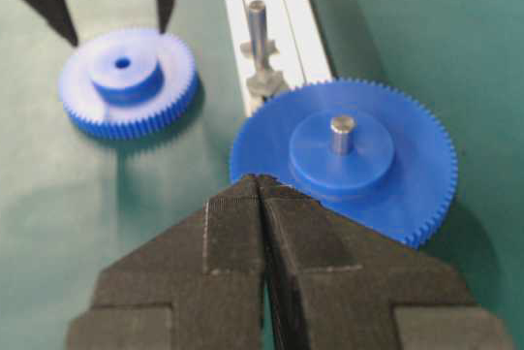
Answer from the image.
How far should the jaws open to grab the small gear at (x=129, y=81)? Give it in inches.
roughly 3.9 in

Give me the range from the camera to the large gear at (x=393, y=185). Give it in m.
roughly 0.326 m

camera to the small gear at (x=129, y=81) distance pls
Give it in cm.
roughly 44.0 cm

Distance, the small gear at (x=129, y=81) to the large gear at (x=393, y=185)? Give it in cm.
roughly 20.5 cm

